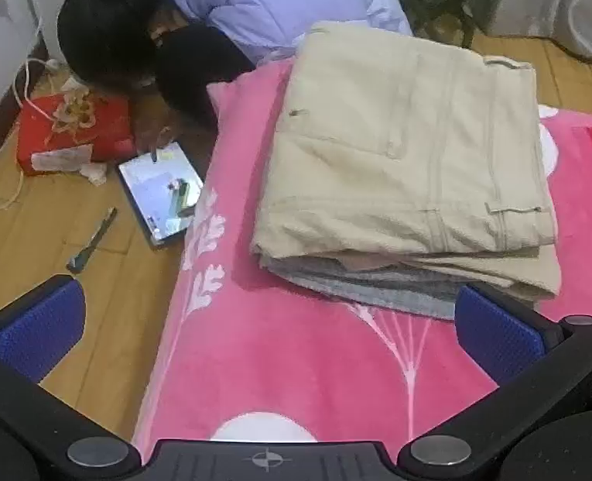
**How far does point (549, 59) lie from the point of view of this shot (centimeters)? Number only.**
137.0

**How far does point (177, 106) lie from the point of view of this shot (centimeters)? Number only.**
78.4

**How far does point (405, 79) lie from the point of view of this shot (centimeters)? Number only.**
47.3

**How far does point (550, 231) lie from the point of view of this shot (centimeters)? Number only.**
38.9

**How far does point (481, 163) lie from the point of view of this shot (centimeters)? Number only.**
43.6

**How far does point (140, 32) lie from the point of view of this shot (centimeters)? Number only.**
74.4

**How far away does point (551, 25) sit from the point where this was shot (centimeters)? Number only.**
137.4

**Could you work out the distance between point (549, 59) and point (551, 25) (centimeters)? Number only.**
9.7

